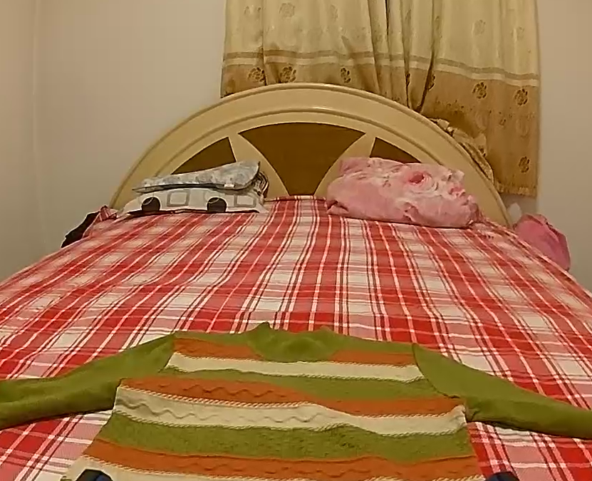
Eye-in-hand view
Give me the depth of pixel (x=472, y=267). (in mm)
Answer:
1106 mm
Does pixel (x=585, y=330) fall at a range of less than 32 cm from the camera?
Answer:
No
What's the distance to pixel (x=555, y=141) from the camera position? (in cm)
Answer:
190.7 cm
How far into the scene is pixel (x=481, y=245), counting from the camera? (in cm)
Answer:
137.2 cm
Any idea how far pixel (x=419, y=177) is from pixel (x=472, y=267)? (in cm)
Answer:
69.6 cm
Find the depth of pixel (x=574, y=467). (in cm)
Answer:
35.8 cm
